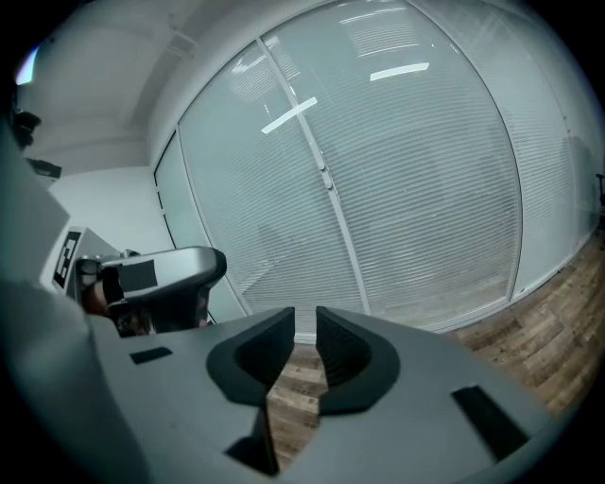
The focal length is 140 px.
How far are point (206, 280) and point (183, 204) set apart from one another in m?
1.889

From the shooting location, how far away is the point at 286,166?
80.4 cm

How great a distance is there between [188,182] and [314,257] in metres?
1.475

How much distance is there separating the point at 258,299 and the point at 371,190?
127.4cm

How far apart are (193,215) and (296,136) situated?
1345mm

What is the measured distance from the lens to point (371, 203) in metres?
0.694

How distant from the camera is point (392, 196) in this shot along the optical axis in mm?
646

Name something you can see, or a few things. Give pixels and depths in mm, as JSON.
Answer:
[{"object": "blinds", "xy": [415, 189], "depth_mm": 595}]

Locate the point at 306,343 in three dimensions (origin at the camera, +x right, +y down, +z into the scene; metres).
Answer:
(0.036, 1.027, 1.234)

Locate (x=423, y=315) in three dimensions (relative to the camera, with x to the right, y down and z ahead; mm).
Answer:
(816, 508, 726)

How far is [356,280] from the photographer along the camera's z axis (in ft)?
2.739

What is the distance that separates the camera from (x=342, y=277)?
87.3 cm

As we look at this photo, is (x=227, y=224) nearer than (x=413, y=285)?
No

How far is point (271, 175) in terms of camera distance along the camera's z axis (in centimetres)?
85.4

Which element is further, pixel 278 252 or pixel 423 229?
pixel 278 252

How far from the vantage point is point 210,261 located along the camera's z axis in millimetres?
99

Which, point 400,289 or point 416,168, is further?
point 400,289

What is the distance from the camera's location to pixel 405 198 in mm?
625
